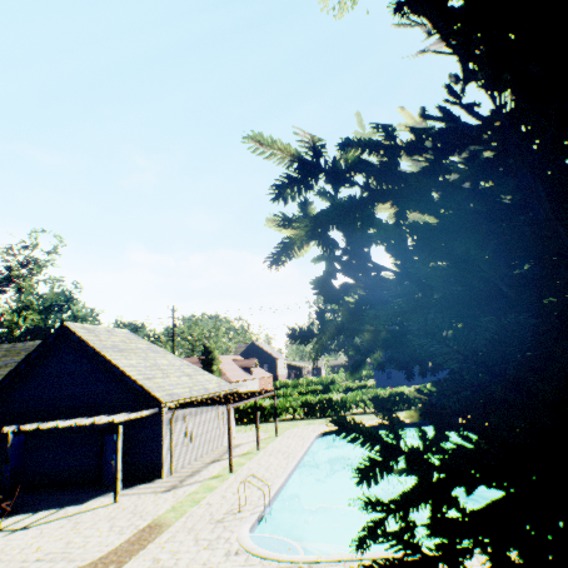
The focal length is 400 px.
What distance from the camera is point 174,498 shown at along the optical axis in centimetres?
1634

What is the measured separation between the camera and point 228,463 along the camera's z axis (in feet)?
70.5

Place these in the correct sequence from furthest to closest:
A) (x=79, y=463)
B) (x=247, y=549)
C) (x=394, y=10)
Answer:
(x=79, y=463) → (x=247, y=549) → (x=394, y=10)

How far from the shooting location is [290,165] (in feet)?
12.9

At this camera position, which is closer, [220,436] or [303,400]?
[220,436]

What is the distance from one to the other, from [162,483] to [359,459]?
14680 millimetres

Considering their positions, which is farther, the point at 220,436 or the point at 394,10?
the point at 220,436

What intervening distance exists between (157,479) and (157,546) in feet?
27.8

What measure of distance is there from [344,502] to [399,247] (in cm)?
2119

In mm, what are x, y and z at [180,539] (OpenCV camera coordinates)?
(-2848, 7283, 12088)

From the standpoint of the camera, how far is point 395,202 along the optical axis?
12.4ft

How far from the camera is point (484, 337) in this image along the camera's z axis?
341 cm

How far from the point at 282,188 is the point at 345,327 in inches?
60.3

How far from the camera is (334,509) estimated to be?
2009 cm

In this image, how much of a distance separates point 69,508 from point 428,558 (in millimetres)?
18335

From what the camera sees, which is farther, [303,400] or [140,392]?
[303,400]

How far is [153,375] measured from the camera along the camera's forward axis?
2240 cm

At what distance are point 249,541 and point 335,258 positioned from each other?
10041 mm

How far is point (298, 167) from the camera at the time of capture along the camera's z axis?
3938mm

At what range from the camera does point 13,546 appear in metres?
13.5

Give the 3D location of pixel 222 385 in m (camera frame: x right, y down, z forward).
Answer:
(-4.06, 6.96, 28.47)

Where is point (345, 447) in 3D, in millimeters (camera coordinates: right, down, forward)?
(4574, 11574, 28535)

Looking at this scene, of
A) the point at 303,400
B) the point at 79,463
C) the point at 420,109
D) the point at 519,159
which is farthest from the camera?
the point at 303,400
